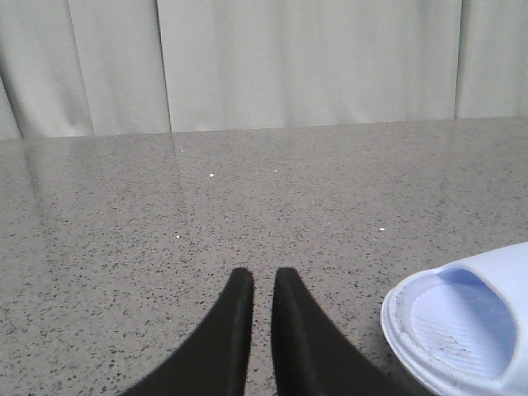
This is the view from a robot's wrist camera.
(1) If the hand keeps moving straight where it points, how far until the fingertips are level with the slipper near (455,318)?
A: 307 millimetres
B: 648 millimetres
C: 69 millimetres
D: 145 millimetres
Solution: C
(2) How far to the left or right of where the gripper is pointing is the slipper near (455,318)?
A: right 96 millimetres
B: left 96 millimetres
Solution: A
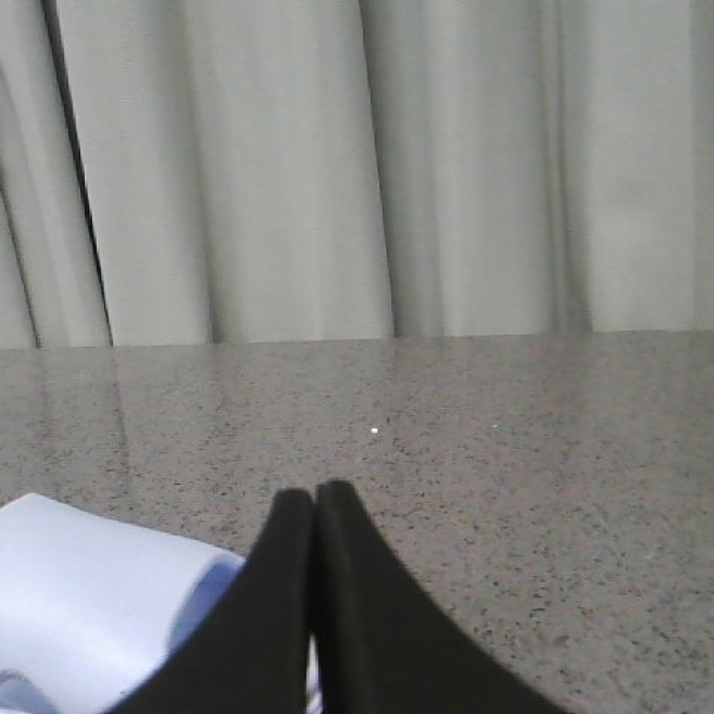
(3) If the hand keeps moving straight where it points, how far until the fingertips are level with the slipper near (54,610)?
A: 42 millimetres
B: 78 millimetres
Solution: B
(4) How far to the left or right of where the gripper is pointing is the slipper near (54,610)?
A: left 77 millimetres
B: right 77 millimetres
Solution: A
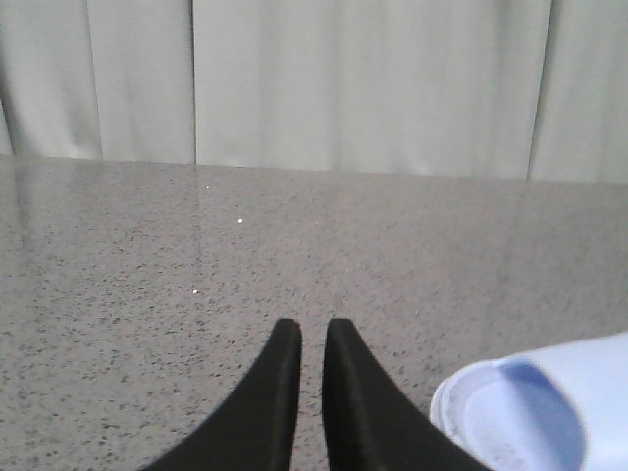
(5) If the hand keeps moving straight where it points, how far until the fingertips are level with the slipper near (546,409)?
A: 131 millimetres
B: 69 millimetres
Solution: B
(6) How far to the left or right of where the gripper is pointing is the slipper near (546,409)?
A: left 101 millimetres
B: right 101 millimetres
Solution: B
